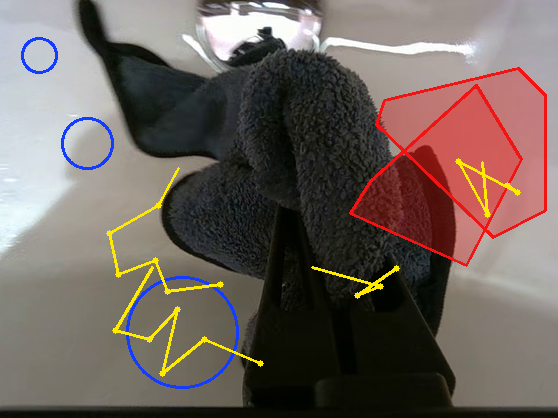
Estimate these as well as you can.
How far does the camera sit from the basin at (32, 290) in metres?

about 0.241 meters

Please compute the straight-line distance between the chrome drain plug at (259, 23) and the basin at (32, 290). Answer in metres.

about 0.213 meters

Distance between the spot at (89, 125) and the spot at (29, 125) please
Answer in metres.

about 0.036 meters

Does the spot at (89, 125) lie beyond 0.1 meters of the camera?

yes

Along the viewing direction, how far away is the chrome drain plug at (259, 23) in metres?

about 0.205 meters

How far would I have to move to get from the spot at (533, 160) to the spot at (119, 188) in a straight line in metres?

about 0.254 meters

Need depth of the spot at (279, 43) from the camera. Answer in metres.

about 0.204 meters

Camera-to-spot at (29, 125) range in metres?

about 0.232 meters

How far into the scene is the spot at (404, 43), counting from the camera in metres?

about 0.217 meters

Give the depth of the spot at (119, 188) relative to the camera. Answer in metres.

about 0.235 meters

